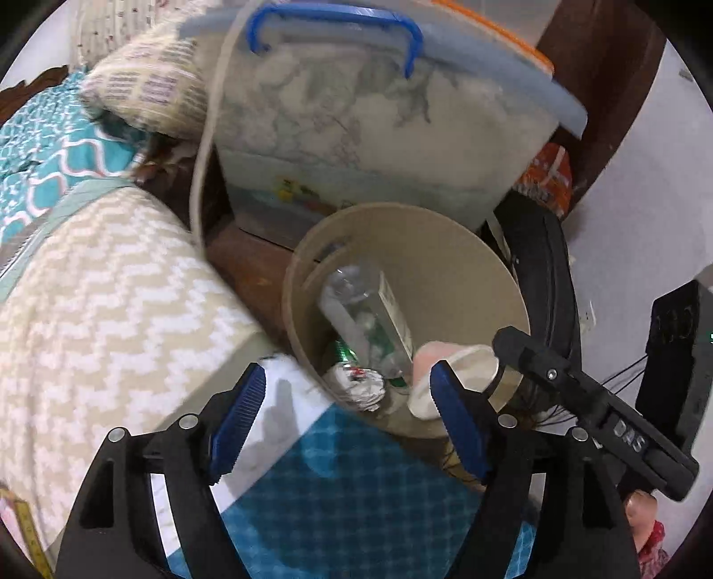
Say the depth of pixel (470, 333). Tell me briefly.
=> Approximately 0.274 m.
What's the distance to pixel (253, 450) from the camera position? Tell me briefly.
=> I'd estimate 0.117 m.
Pixel (494, 90) is how far from the camera? Tell me briefly.
=> Looks like 0.150 m.
Estimate, in the real 3D scene, the distance from pixel (253, 450) to pixel (470, 333). Tell me briefly.
=> Approximately 0.241 m.
What is the depth value of pixel (532, 335)? Tell me briefly.
=> 0.452 m, roughly.
